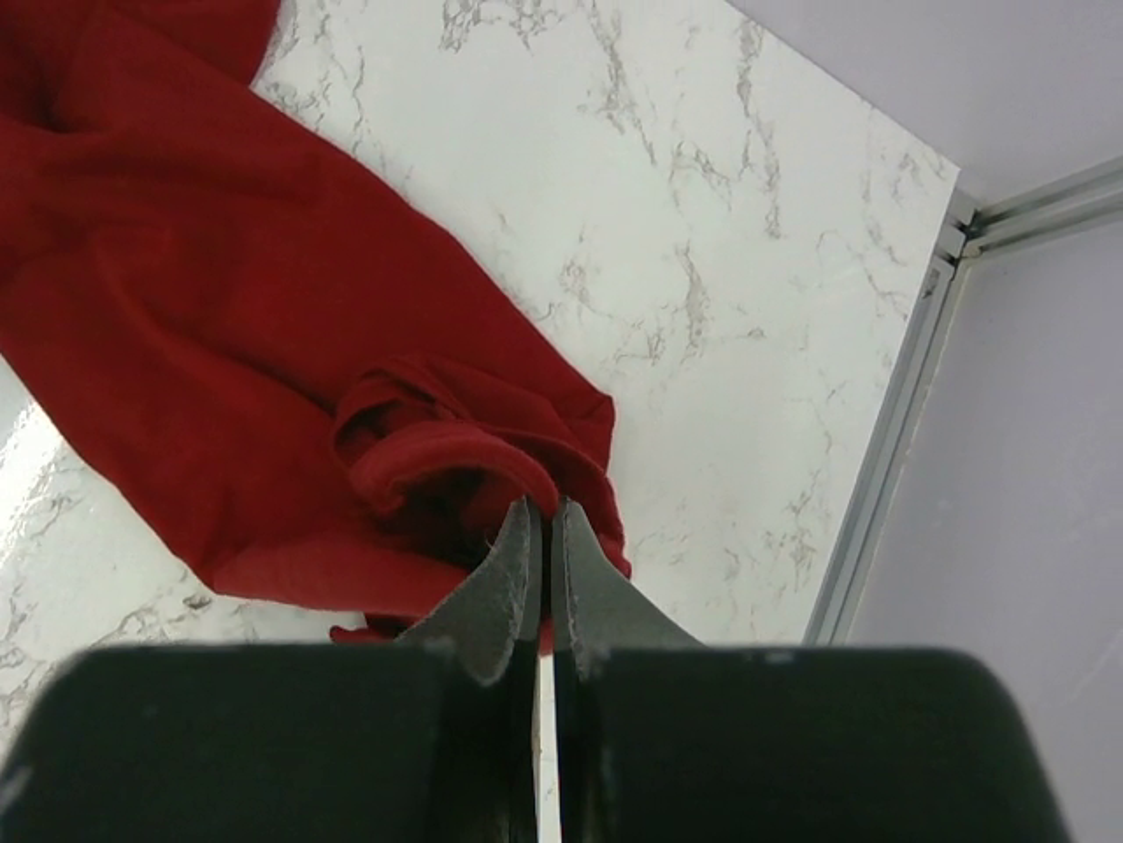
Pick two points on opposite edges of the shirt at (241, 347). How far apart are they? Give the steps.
Real size ≈ 20.4 cm
Opposite edges: (95, 470), (411, 207)
Size in the image = √((411 − 95)² + (470 − 207)²) = 411 px
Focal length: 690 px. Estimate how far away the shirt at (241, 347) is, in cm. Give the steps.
Depth = focal length × real size / size in the image = 690 × 20.4 / 411 = 34.2 cm
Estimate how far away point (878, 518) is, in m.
0.504
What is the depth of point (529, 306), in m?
0.407
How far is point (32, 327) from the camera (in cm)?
31.3
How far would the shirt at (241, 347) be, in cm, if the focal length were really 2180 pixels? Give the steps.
Depth = focal length × real size / size in the image = 2180 × 20.4 / 411 = 108.2 cm
